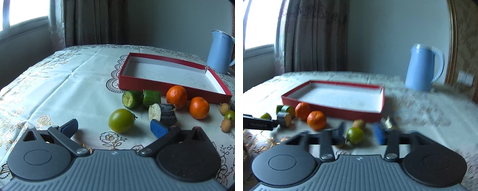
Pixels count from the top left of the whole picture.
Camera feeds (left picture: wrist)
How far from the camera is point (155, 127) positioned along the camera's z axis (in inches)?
4.63

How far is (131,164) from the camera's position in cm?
5.0

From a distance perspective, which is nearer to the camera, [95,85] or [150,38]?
[95,85]

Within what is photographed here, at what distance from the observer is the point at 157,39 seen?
107.1 cm

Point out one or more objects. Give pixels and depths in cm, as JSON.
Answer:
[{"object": "dark eggplant chunk", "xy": [163, 113], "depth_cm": 13.8}, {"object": "patterned tablecloth", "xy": [59, 88], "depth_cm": 24.5}, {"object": "red box", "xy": [141, 85], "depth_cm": 21.4}, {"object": "larger green tomato", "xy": [121, 120], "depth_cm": 13.8}]

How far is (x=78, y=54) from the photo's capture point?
1.566ft

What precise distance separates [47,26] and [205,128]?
103.0cm

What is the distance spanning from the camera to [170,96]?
17.4 cm

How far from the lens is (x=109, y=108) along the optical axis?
19.1cm

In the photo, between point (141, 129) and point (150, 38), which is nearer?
point (141, 129)

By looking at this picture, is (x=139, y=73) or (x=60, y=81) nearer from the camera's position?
(x=60, y=81)

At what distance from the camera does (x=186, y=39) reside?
0.890 metres

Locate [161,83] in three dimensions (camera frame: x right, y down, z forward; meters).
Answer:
(0.090, -0.019, 0.197)

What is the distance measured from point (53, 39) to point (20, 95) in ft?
2.091

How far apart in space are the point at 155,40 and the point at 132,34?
0.287 meters

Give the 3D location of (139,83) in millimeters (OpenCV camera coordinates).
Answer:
(51, -18, 213)

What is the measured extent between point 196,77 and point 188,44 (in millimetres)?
941

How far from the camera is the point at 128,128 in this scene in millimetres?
143
